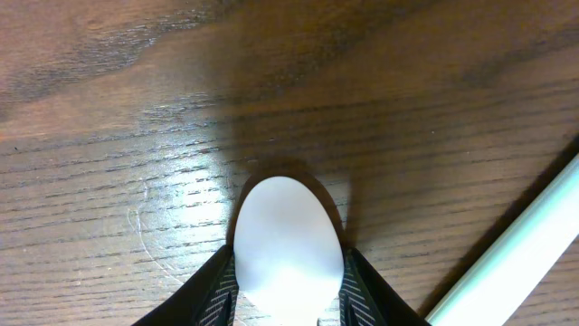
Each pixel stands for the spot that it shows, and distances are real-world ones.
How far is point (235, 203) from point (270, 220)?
12mm

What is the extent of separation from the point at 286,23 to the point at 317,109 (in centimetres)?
2.2

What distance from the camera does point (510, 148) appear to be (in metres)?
0.078

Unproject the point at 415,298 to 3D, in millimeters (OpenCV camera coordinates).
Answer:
(45, 48, 103)

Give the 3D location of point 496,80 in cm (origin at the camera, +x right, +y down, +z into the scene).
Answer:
(5.1, -2.0, 7.1)

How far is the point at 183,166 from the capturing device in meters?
0.084

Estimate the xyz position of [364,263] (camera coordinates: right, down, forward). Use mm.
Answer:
(22, 28, 82)

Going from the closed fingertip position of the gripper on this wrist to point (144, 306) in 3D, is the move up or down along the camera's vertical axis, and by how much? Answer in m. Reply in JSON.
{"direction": "down", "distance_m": 0.020}

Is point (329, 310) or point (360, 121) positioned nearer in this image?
point (360, 121)

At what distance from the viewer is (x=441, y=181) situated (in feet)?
0.272

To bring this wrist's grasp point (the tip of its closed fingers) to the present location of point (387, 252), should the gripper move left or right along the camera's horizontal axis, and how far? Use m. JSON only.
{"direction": "right", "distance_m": 0.033}

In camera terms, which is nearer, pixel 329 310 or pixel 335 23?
pixel 335 23

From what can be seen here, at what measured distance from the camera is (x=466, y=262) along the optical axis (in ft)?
0.312

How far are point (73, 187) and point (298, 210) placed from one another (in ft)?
0.225

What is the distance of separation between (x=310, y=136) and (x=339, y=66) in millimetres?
19

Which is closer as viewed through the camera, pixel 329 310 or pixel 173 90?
pixel 173 90

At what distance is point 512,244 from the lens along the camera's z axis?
84 mm

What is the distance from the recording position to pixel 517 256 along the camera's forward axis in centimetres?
8.4

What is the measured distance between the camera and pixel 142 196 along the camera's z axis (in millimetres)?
89

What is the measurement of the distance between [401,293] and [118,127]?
0.343 feet

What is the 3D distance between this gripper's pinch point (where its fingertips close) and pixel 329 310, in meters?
0.022

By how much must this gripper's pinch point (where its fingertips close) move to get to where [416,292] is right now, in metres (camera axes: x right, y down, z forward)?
(0.045, 0.011, 0.007)

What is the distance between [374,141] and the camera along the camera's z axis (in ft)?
0.258

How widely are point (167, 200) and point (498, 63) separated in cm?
9.6

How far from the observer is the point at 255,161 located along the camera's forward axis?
83mm
